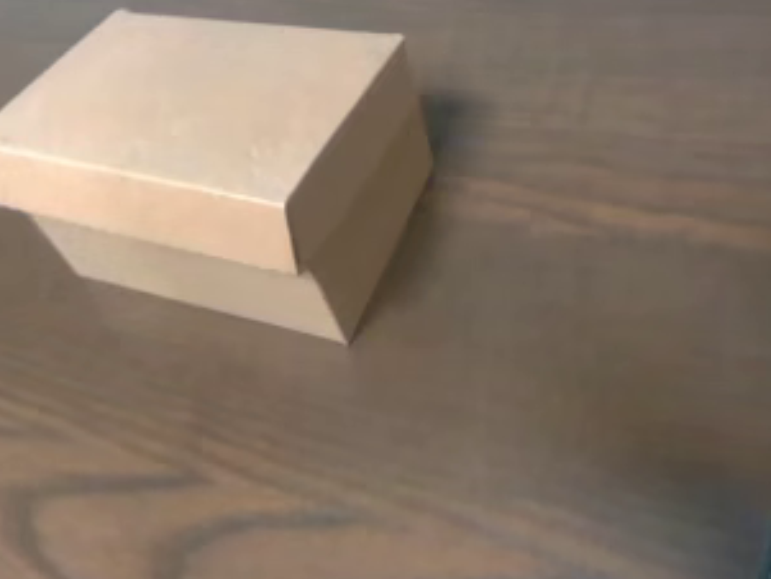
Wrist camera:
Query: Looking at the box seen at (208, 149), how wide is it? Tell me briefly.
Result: The box seen at (208, 149) is approximately 223 millimeters in width.
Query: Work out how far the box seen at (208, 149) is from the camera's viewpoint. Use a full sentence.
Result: The scene depth at the box seen at (208, 149) is 387 millimeters.
